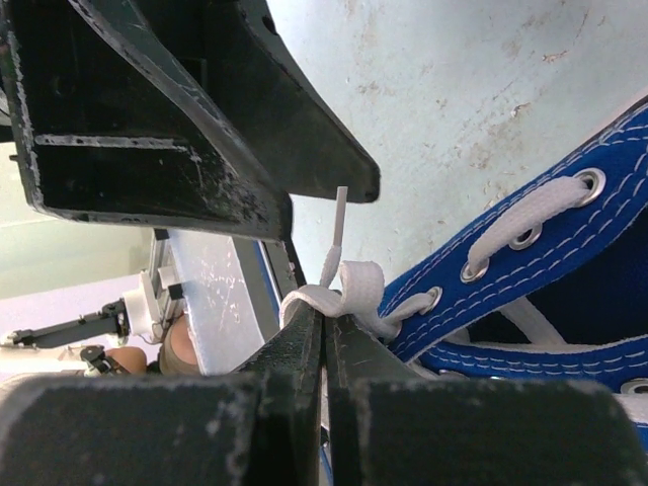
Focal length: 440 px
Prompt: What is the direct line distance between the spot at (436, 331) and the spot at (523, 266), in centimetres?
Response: 3cm or so.

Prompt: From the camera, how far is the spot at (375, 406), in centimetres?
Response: Close to 3cm.

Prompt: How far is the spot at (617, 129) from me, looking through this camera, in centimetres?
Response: Around 10cm.

